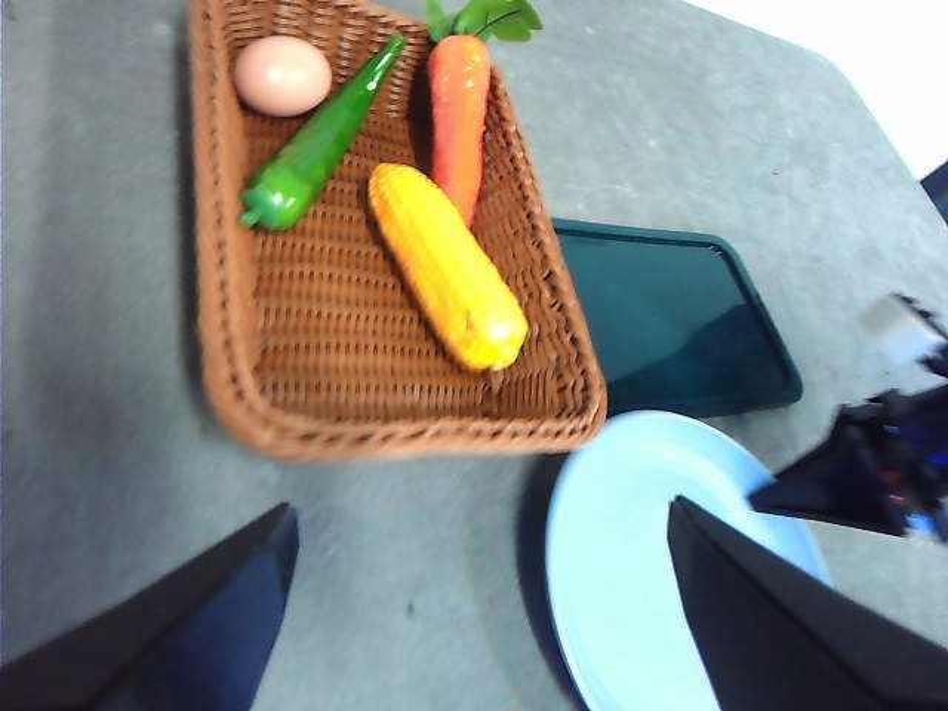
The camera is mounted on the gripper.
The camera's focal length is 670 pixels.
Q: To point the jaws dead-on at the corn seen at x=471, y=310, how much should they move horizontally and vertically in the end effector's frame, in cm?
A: The sideways and vertical offset from the gripper's axis to the corn seen at x=471, y=310 is 1 centimeter to the left and 3 centimeters down.
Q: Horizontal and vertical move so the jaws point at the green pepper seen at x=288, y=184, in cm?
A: Move 10 centimeters to the left and 3 centimeters up.
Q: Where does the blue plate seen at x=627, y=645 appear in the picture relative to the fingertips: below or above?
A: The blue plate seen at x=627, y=645 appears below the fingertips in the picture.
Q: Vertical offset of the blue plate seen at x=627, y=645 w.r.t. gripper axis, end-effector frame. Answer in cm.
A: Moving 20 centimeters down aligns it.
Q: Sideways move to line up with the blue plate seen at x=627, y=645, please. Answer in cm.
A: 7 centimeters to the right, roughly.
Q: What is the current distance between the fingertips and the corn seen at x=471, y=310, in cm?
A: Roughly 24 centimeters.
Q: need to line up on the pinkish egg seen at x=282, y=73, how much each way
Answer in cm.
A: 12 centimeters to the left and 9 centimeters up in the end effector's frame.
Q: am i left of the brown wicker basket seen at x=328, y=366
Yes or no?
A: no
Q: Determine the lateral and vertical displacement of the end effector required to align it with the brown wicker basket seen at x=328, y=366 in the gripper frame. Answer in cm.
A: In the end effector's frame, pointing the fingers straight at the brown wicker basket seen at x=328, y=366 calls for a shift of 8 centimeters to the left and 5 centimeters down.
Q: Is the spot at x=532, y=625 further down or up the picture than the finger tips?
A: In the picture, the spot at x=532, y=625 appears further down.
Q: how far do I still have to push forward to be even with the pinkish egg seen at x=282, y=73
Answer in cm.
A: 31 centimeters along the approach axis.
